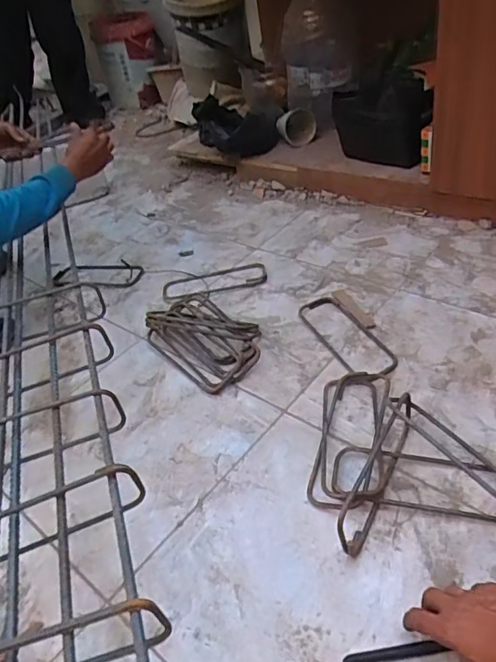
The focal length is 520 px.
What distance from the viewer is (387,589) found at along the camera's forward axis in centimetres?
65.9

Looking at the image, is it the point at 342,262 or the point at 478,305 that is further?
the point at 342,262

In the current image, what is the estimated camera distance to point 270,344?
104.0cm

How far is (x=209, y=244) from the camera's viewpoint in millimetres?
1351

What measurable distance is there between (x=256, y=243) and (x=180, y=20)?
0.907m

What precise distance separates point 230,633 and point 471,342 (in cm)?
63.6

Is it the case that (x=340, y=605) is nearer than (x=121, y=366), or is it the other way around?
(x=340, y=605)

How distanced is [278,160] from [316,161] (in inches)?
4.39

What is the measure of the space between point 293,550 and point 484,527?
0.259m

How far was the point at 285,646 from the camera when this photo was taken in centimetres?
63.1

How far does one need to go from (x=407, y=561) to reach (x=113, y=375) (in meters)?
0.637

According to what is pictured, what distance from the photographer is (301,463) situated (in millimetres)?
819

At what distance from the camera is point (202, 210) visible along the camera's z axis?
148.8cm

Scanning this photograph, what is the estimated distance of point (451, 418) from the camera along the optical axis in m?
0.835

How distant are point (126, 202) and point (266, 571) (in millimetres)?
1234

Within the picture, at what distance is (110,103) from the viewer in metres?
2.170

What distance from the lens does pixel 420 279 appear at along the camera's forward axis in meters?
1.113

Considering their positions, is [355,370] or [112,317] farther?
[112,317]

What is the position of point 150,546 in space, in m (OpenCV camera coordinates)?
(-0.143, 0.316, 0.763)

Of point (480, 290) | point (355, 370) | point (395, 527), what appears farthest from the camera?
point (480, 290)

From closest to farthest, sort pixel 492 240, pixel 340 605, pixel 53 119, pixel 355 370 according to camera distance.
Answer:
pixel 340 605
pixel 355 370
pixel 492 240
pixel 53 119

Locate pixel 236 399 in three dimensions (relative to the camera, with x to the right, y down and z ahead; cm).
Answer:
(-2.0, 12.4, 94.6)

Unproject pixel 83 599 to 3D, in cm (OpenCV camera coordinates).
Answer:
(-22.7, 37.0, 71.9)
